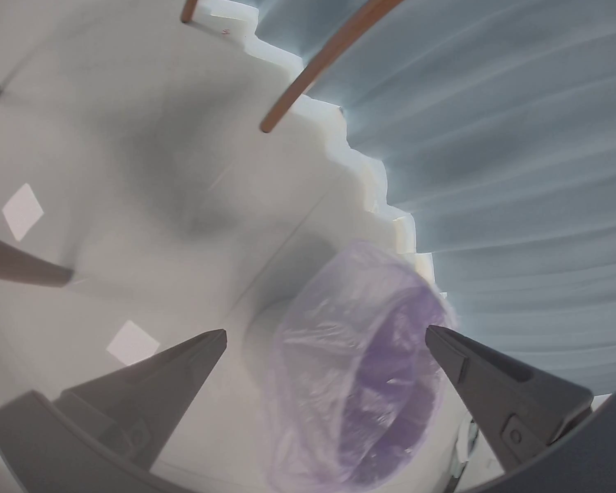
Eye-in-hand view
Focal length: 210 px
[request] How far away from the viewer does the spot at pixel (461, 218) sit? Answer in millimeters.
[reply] 542
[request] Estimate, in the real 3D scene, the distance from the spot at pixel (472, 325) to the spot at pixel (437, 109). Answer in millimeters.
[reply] 969
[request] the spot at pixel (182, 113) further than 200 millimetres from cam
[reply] yes
